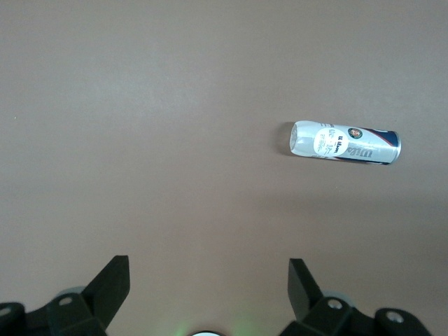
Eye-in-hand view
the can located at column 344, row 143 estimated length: 0.223 m
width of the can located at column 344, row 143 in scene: 0.069 m
